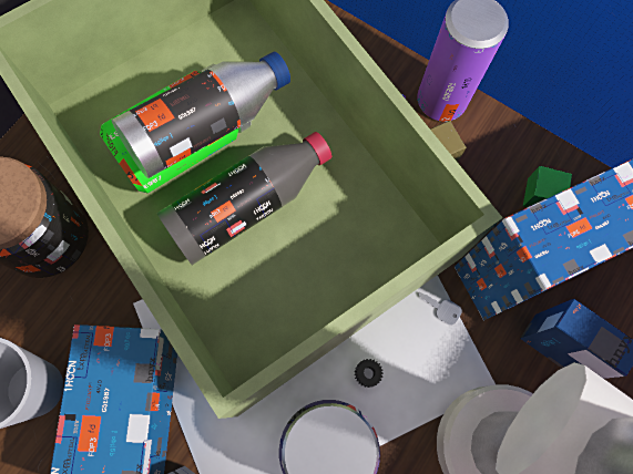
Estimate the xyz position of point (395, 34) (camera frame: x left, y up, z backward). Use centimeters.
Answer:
(-13.4, 34.2, -99.1)

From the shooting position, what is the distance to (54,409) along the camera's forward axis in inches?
20.35

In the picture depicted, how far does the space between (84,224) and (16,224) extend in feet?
0.318

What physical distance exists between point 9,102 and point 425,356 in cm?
64.1

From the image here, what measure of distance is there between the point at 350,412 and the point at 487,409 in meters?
0.136

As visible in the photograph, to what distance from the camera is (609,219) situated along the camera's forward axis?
0.422 m

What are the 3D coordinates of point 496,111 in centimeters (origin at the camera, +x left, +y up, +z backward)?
(-18.9, 13.2, -61.3)

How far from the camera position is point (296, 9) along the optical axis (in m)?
0.540

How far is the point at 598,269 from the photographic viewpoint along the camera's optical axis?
1.853ft

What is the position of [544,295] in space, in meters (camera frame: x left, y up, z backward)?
(-0.220, -0.056, -0.556)

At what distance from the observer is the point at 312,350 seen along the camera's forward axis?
1.367 feet

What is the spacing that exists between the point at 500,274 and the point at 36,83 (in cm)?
46.7

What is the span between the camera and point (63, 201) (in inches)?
20.05

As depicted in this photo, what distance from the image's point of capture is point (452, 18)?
0.486 meters

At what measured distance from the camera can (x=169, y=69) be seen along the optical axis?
61.4cm

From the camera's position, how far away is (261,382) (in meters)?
0.409

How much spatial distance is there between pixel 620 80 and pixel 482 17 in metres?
0.404
